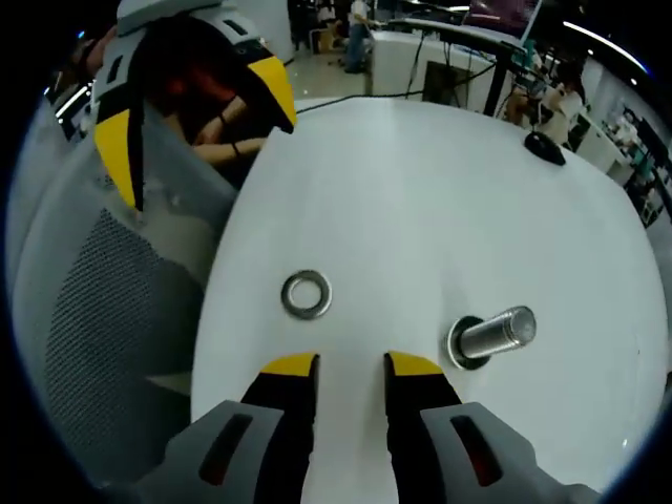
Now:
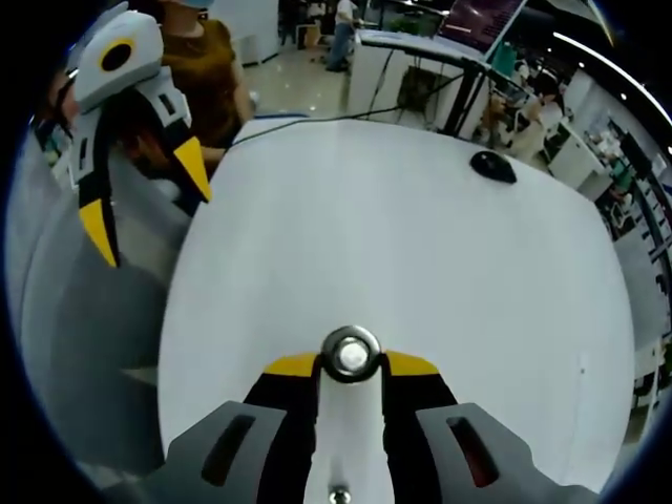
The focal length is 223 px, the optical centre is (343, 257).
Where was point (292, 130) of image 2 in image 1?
[340, 107]
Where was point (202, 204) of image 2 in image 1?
[248, 176]
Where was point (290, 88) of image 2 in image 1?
[311, 91]
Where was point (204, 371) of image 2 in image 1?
hidden
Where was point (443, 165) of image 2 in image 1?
[501, 144]
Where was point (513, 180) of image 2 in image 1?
[563, 162]
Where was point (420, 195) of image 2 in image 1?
[492, 170]
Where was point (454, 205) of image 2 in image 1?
[522, 182]
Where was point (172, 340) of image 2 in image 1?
[209, 342]
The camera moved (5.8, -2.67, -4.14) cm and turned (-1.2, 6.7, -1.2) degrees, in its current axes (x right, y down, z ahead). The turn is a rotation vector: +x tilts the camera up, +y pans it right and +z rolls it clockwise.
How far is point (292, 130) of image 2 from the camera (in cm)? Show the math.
Match in image 1: (340, 107)
Lens distortion: too large to triangulate
Estimated depth ≈ 33.1 cm
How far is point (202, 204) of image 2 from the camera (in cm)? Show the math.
Match in image 1: (248, 176)
Lens distortion: too large to triangulate
Estimated depth ≈ 24.8 cm
